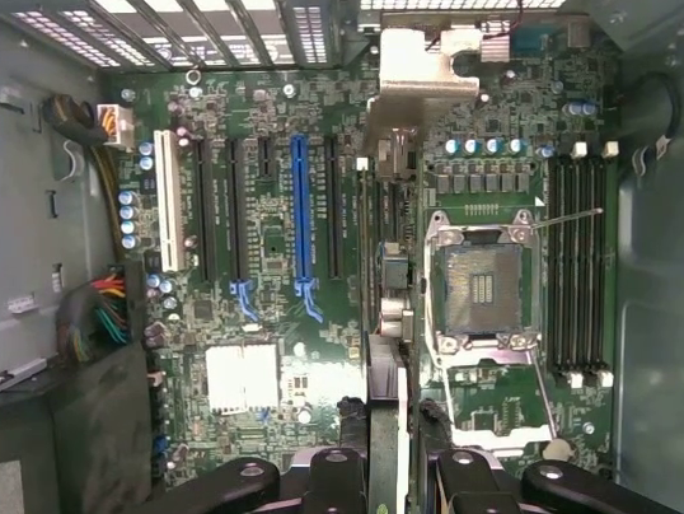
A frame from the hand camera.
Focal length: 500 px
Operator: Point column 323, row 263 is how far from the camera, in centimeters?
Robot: 32.3 cm
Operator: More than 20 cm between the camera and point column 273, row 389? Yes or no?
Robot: yes
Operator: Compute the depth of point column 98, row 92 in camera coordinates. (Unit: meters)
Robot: 0.315 m
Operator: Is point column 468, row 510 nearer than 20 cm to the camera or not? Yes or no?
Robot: yes
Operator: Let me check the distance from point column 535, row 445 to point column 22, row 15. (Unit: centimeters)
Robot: 37.5 cm
